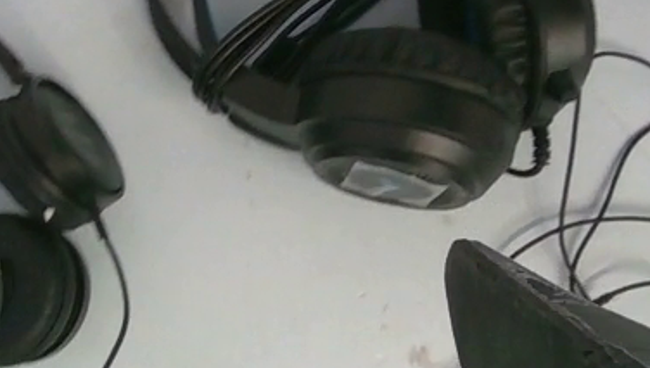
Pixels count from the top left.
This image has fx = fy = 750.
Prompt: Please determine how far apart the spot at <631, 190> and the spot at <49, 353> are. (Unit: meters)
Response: ~0.310 meters

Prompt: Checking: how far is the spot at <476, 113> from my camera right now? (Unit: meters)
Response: ~0.305 meters

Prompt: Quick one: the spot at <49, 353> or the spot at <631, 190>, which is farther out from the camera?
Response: The spot at <631, 190>

